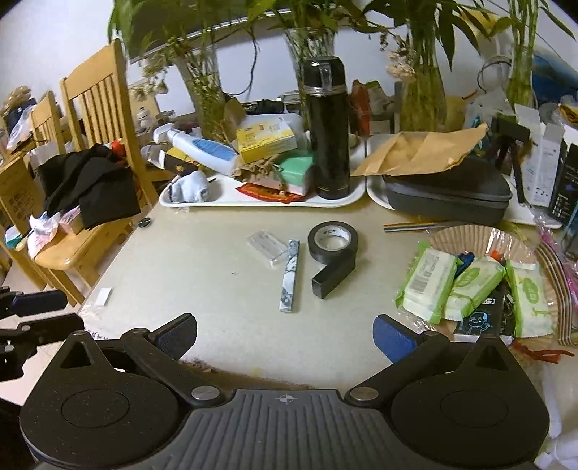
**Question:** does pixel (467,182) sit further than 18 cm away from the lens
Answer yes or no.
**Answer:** Yes

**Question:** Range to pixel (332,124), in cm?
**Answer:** Roughly 37 cm from the viewpoint.

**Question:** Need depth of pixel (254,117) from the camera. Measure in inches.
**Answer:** 22 in.

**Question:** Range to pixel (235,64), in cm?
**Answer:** Around 92 cm.

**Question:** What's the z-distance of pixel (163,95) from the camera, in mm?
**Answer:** About 1058 mm.

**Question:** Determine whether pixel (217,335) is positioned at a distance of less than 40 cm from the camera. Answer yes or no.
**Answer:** Yes

